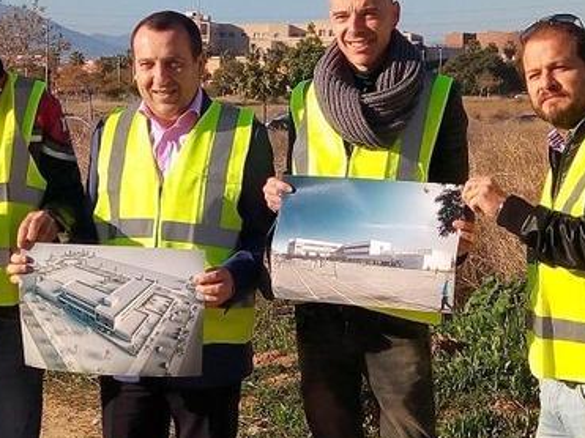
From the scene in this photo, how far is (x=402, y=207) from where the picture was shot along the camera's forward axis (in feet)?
11.8

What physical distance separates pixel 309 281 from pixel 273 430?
11.1 feet

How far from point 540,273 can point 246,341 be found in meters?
0.96

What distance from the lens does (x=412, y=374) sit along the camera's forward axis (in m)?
3.77

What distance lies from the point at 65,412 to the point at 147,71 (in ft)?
13.9

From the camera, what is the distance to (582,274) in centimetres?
338

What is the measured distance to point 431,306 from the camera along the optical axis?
3531 mm

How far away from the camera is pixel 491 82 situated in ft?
182

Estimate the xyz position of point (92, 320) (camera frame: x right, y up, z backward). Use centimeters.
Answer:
(-64, -33, -354)

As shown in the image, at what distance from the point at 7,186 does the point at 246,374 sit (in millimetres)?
1040

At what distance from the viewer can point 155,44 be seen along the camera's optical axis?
11.8ft

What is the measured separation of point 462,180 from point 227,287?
0.90m

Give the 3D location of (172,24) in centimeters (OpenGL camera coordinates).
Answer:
(-39, 63, -364)

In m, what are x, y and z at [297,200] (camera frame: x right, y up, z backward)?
(0.01, 0.06, -3.62)

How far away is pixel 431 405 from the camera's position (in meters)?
3.81

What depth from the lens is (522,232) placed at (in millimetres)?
3357

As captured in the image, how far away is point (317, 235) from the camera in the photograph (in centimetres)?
359

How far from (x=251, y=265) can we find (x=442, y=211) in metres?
0.63
